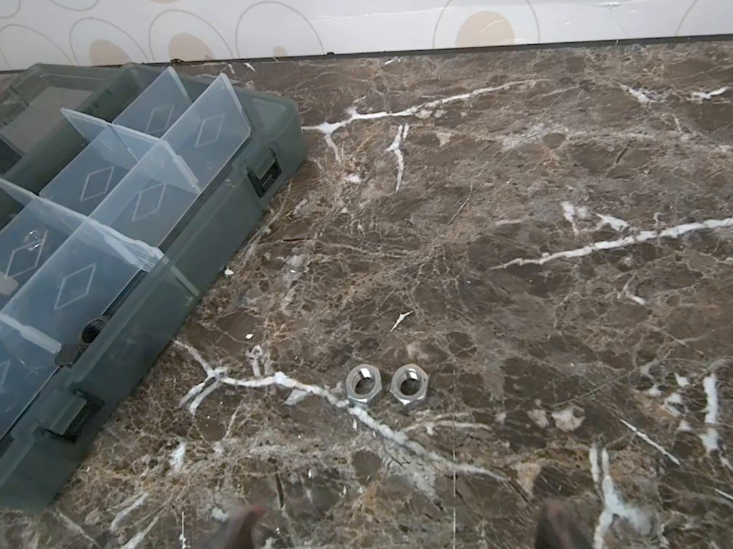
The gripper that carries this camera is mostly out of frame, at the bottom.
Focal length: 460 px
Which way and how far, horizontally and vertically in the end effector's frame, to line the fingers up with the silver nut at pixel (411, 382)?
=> 0.9 cm right / 8.5 cm down.
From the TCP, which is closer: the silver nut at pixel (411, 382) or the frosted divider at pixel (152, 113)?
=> The silver nut.
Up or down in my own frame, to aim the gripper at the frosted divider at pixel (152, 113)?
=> Up.
